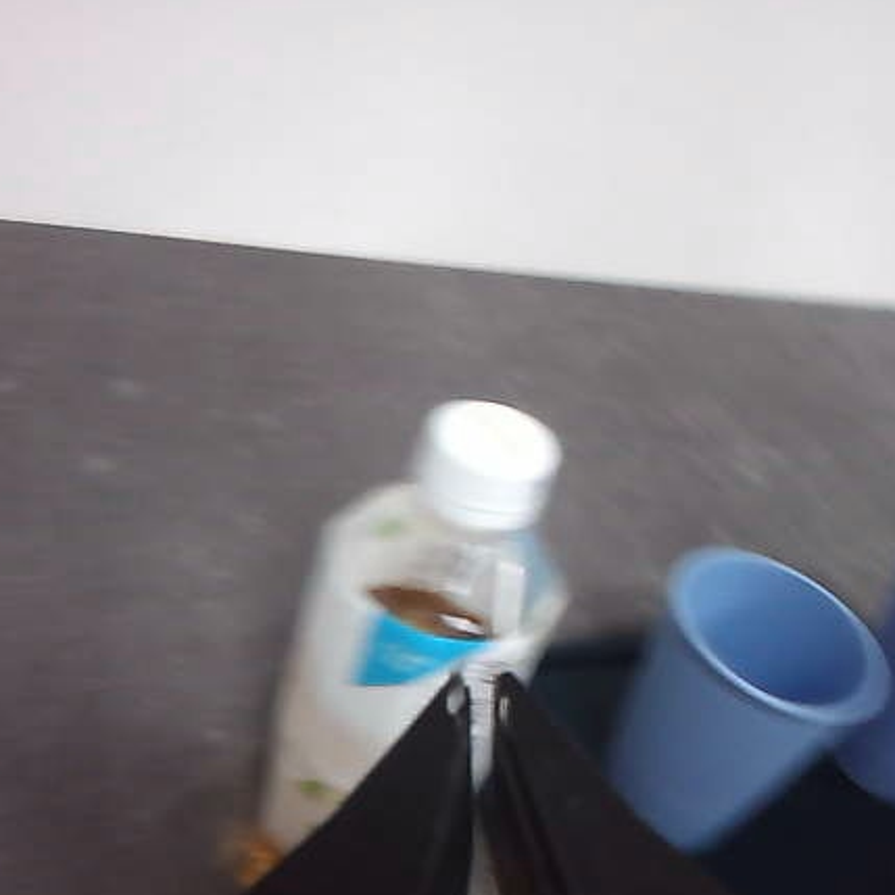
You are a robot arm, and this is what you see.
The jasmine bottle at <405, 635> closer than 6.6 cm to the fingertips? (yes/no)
no
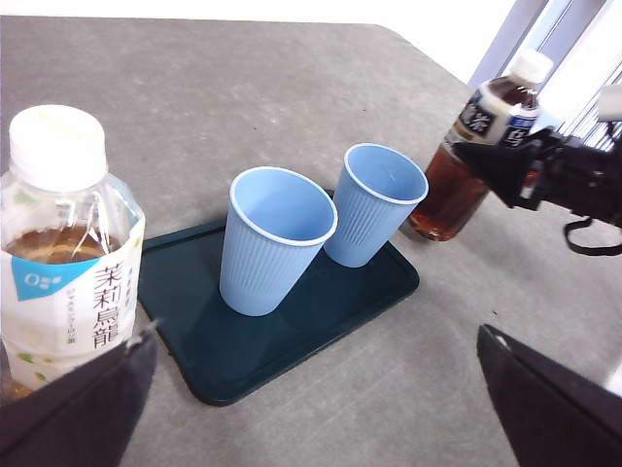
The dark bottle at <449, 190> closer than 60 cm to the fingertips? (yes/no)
yes
